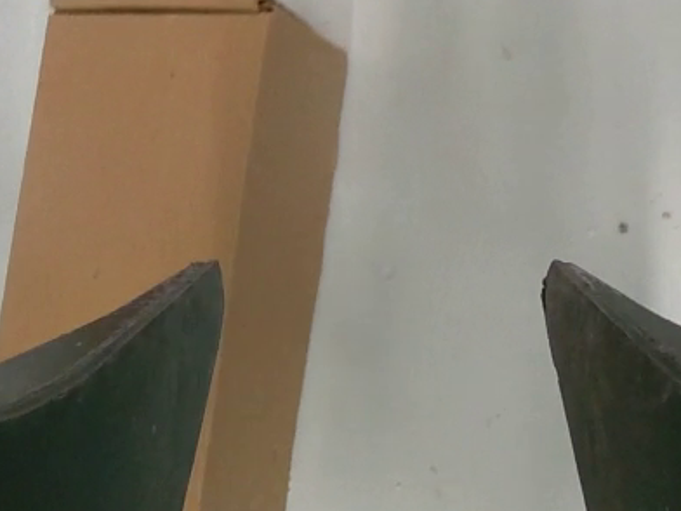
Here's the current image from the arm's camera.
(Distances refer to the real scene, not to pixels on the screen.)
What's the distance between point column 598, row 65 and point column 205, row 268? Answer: roughly 5.9 inches
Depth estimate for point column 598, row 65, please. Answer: I'd estimate 8.6 inches.
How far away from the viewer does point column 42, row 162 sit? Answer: It's roughly 9.8 inches from the lens.
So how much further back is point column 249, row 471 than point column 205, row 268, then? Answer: 3.3 inches more distance.
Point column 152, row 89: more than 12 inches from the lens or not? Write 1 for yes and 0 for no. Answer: 0
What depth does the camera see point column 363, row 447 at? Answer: Somewhere near 9.7 inches.
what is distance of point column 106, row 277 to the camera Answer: 9.2 inches.
